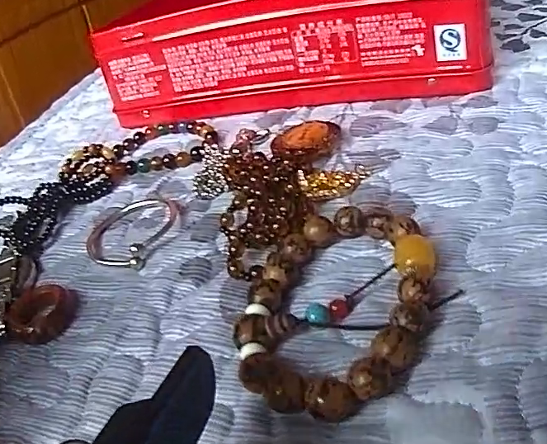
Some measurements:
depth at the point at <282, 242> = 18.1 centimetres
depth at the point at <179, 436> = 9.6 centimetres
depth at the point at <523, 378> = 11.5 centimetres
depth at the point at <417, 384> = 12.5 centimetres
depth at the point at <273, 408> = 12.9 centimetres
